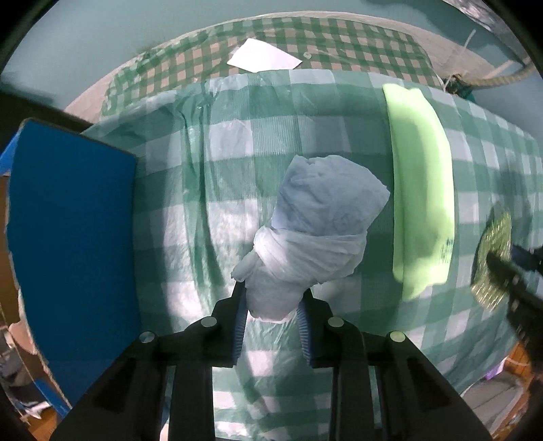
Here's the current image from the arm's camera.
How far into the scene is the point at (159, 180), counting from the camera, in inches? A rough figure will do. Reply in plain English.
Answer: Measured from the camera, the point at (159, 180) is 6 inches away.
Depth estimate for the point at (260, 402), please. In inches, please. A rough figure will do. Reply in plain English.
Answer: From where the picture was taken, the point at (260, 402) is about 6 inches away.
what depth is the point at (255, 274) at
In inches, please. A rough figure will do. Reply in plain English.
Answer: The distance from the camera to the point at (255, 274) is 4 inches.
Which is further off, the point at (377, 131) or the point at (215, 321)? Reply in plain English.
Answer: Between the point at (377, 131) and the point at (215, 321), the more distant from the lens is the point at (377, 131).
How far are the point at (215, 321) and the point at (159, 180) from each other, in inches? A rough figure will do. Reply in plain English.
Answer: The distance of the point at (215, 321) from the point at (159, 180) is about 5 inches.
